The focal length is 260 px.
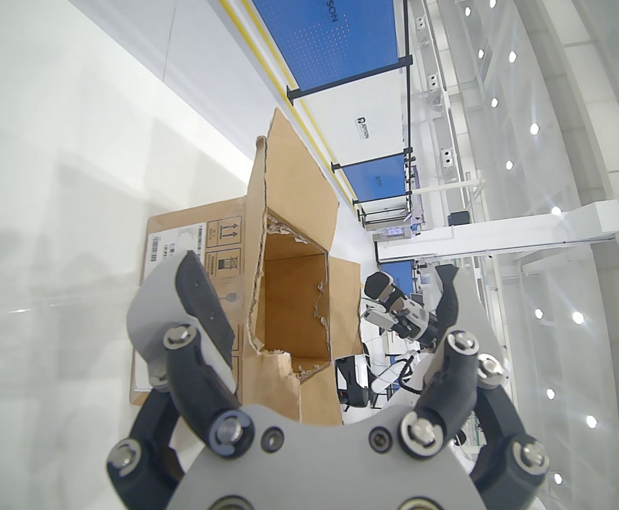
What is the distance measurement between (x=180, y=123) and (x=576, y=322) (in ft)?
22.536

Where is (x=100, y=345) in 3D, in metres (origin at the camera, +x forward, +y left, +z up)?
(0.287, 0.232, -0.100)

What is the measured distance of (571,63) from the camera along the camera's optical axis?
4.025m

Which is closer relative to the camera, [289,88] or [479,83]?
[289,88]

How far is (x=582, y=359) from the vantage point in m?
4.241

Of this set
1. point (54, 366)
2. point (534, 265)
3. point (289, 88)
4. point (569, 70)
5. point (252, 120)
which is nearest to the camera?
point (54, 366)

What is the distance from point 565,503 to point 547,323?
389.6 centimetres

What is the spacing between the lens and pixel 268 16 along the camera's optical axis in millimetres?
1814

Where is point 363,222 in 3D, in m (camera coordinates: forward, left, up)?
(5.654, -1.203, 0.726)

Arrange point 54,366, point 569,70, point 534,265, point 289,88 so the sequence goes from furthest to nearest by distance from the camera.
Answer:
point 534,265 > point 569,70 > point 289,88 > point 54,366

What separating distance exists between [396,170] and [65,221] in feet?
13.127

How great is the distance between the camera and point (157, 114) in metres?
0.392

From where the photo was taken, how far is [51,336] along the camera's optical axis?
24.8 centimetres

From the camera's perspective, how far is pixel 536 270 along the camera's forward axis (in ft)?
17.248

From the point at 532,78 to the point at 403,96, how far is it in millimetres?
4510

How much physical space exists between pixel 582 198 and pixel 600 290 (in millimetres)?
1739

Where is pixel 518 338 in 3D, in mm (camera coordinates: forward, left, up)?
(5476, -4834, -1950)

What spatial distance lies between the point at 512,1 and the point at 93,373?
831.4 centimetres

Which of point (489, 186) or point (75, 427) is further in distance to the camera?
point (489, 186)

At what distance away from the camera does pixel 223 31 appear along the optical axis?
1.608 metres

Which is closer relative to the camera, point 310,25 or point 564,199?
point 310,25

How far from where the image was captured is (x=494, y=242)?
4.755 meters

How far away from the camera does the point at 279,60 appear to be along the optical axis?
2173 millimetres
